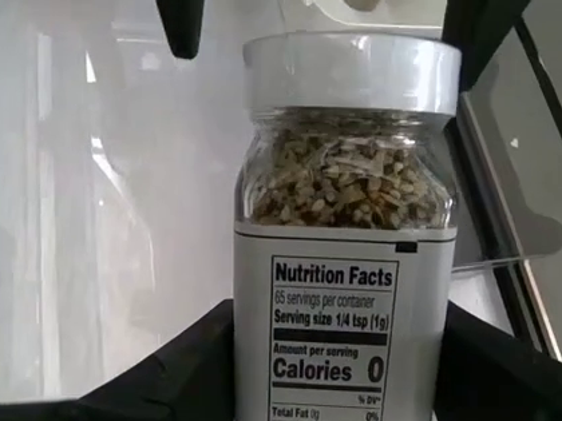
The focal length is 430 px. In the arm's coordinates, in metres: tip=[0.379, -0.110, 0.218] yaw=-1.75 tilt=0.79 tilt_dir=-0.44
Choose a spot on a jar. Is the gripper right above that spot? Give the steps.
Jar: pixel (345, 254)
Going straight down, the gripper lands at: (336, 315)
Gap right in the image ≈ -0.010 m, after correcting for the viewing angle (in raw pixels, the point is right of the landing spot)
Gap up in the image ≈ 0.003 m
Image right, in the arm's axes = (cos(yaw), sin(yaw)) = (cos(-1.75), sin(-1.75)) = (-0.178, -0.984)
Image up, in the arm's axes = (-sin(yaw), cos(yaw)) = (0.984, -0.178)
Move = gap right × image right + gap up × image up = -0.010 × (-0.178, -0.984) + 0.003 × (0.984, -0.178) = (0.005, 0.009) m
New position = tip + move = (0.379, -0.110) + (0.005, 0.009) = (0.384, -0.101) m
Distance to move = √(0.005² + 0.009²) = 0.010 m
Lined up (within 0.02 m)? 0.010 < 0.02, so yes
